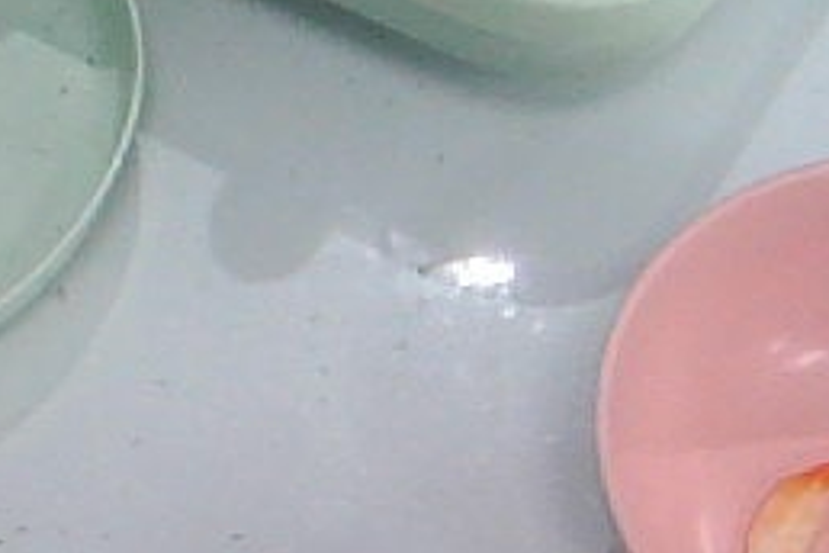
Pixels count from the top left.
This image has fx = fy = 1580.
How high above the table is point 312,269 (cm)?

0.0

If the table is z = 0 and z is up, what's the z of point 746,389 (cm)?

1.9

